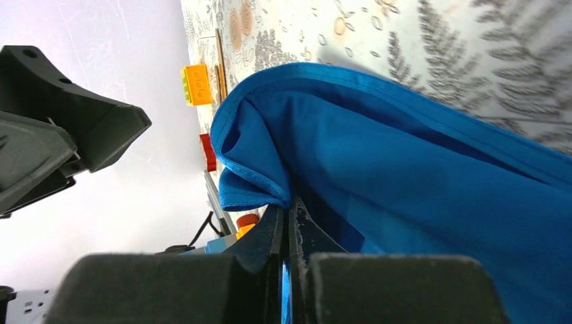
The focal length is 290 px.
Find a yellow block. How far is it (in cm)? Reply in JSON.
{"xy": [193, 72], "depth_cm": 46.7}
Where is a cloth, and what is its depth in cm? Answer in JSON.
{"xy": [434, 182], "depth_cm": 10.1}
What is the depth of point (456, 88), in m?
0.094
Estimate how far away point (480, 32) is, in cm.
8.4
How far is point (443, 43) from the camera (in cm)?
9.5
